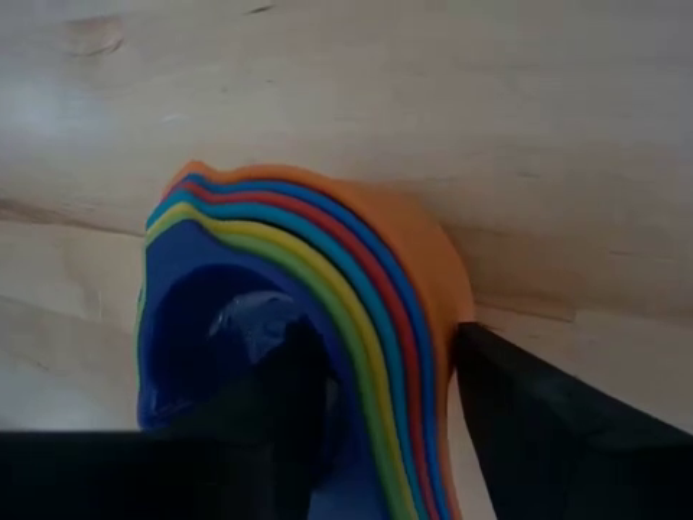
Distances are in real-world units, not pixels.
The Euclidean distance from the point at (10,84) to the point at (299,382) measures 8.9 inches.
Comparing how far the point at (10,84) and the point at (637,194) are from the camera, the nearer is the point at (637,194).
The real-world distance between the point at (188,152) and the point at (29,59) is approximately 3.9 inches.
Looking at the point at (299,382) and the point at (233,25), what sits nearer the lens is the point at (299,382).
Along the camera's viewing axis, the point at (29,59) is 8.2 inches out.
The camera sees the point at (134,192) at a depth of 7.5 inches.
